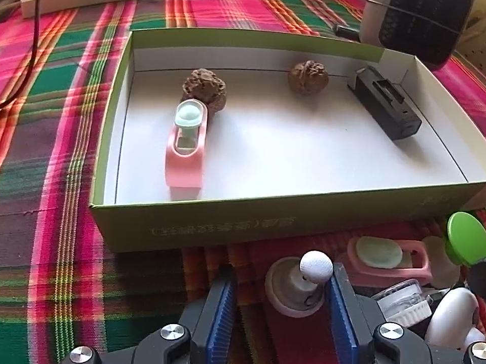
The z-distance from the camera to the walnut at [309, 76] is 20.1 centimeters.
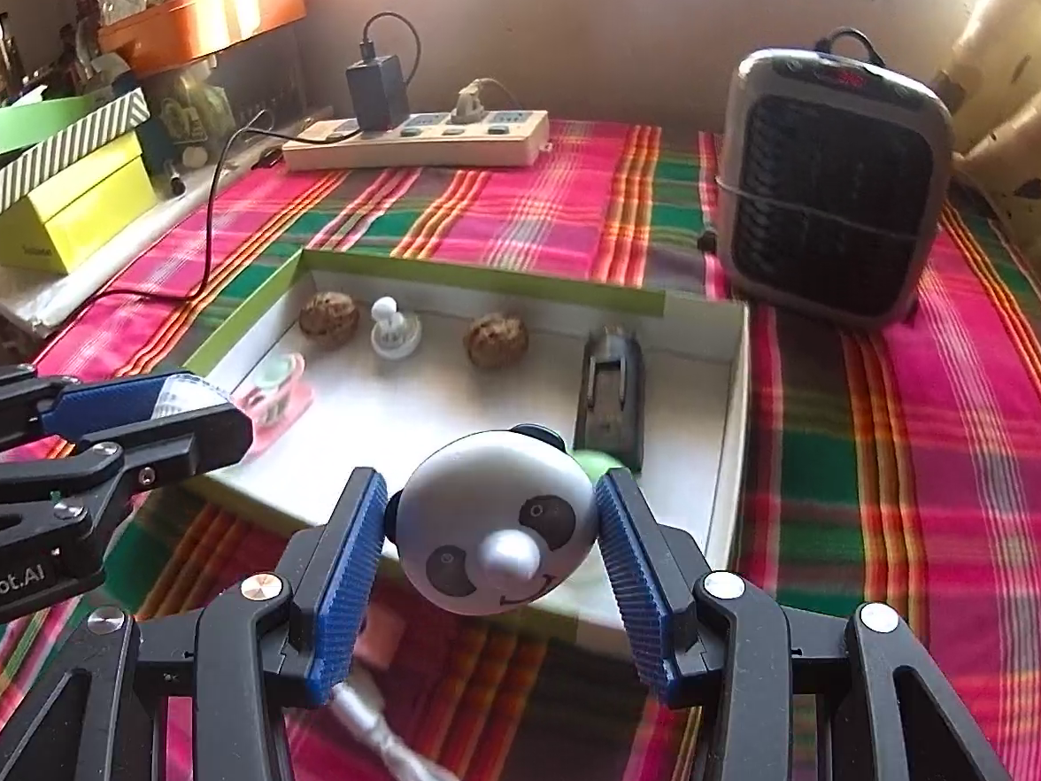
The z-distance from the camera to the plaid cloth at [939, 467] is 17.4 centimeters.
